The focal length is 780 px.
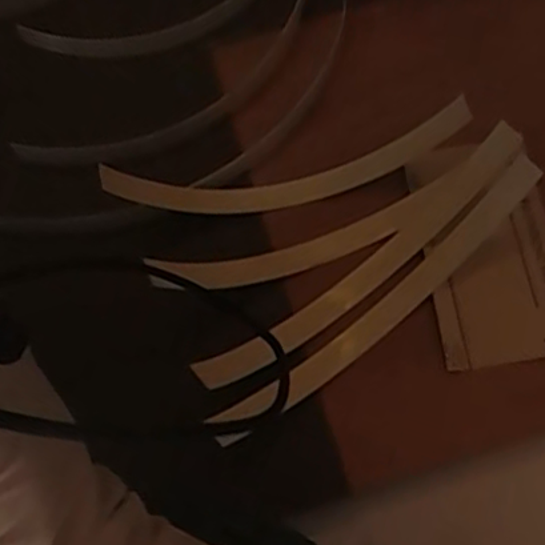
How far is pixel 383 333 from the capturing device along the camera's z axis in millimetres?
571

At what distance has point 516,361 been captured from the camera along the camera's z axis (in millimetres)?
561

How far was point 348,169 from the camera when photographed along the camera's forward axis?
0.61m

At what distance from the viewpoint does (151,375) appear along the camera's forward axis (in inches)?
20.91

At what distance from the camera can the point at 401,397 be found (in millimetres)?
562

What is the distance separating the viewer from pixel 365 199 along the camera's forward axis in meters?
0.61

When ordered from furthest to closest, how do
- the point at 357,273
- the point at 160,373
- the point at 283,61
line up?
the point at 283,61, the point at 357,273, the point at 160,373

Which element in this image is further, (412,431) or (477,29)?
(477,29)

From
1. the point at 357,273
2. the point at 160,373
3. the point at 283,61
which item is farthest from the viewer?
the point at 283,61

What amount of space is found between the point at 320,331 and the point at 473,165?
170mm

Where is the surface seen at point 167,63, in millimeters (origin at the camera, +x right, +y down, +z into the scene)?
(-94, -188, 703)

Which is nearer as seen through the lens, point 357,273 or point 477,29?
point 357,273

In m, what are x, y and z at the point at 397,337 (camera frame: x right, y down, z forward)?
(0.093, 0.049, 0.573)

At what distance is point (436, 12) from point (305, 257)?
0.29 m

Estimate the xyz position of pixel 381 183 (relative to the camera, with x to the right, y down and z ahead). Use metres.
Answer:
(0.085, -0.070, 0.604)

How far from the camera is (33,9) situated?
698 mm

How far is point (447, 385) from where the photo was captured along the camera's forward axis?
565 mm

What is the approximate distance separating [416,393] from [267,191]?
0.20 m

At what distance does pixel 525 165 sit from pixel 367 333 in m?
0.17

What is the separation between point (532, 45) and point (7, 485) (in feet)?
1.87

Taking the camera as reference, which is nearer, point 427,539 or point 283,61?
point 427,539

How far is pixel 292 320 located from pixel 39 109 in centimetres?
33.8

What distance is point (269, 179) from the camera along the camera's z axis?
641mm
